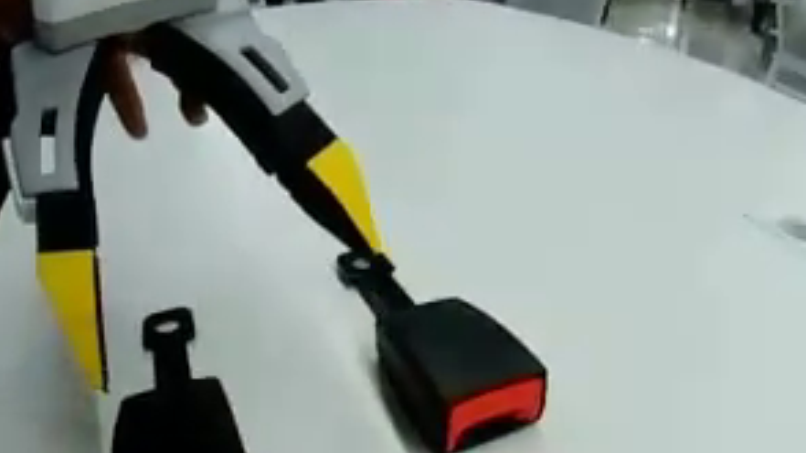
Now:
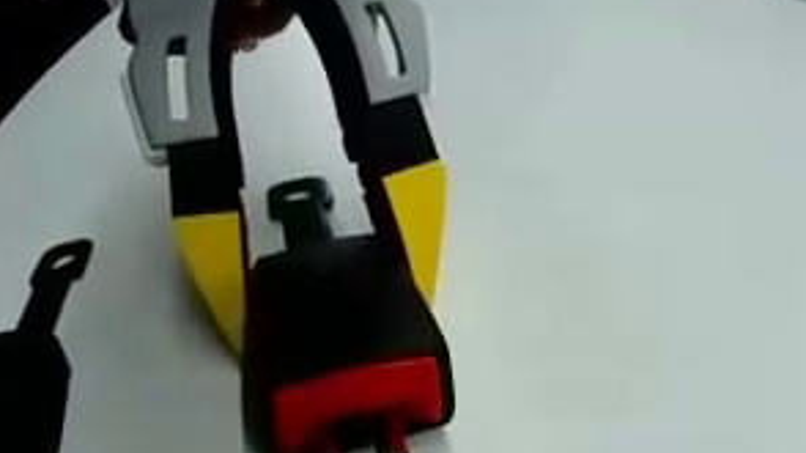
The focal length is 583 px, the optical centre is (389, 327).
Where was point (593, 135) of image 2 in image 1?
[560, 214]
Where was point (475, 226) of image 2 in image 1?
[501, 290]
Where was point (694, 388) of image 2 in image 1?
[672, 384]
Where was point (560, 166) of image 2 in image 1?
[544, 240]
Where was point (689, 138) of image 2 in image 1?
[630, 210]
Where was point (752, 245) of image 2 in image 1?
[690, 289]
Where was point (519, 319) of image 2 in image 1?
[553, 352]
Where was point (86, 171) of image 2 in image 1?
[140, 247]
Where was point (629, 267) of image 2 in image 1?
[612, 312]
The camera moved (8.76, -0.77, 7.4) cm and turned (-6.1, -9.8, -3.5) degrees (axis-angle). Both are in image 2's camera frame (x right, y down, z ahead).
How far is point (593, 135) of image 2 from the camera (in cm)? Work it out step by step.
In image 1: (560, 214)
Lens distortion: too large to triangulate
Depth ≈ 31.0 cm
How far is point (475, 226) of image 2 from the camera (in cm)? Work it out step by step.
In image 1: (501, 290)
Lens distortion: small
Without the rotation = (501, 290) rotated by (6.1, 9.8, 3.5) degrees = (615, 234)
Shift in x = 615 - 475 = 140 px
Pixels from centre = 615 - 389 = 226 px
Depth = (focal length * move right - pixels from centre * move ahead) / shift = (583 * 8.76 - 226 * 7.4) / 140 = (5107.08 - 1672.4) / 140 = 3434.68 / 140 = 24.5 cm
